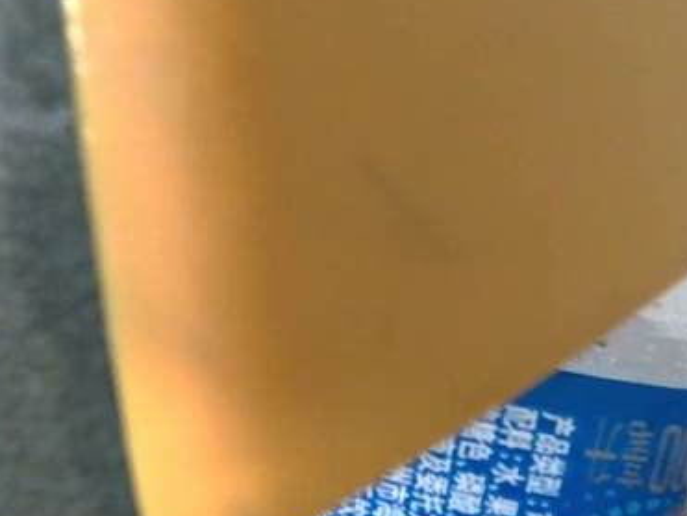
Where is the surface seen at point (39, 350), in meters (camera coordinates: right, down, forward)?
(-0.011, 0.003, 0.027)

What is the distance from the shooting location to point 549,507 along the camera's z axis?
0.182 ft

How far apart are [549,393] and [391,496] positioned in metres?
0.014

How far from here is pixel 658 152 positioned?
0.117ft

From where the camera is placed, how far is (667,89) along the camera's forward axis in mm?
36

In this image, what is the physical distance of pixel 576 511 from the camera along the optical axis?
5.6 centimetres

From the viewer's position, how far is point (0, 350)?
1.05 inches

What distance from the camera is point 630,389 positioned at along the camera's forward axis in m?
0.055

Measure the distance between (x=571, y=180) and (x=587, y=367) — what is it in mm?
24

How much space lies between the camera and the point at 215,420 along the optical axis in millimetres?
26

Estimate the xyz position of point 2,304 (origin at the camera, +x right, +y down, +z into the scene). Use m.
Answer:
(-0.013, 0.002, 0.026)

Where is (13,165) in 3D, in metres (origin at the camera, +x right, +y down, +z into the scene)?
(-0.012, -0.003, 0.025)

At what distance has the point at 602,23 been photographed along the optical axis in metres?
0.033

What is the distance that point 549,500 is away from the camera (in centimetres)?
5.5

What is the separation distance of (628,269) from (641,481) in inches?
1.14
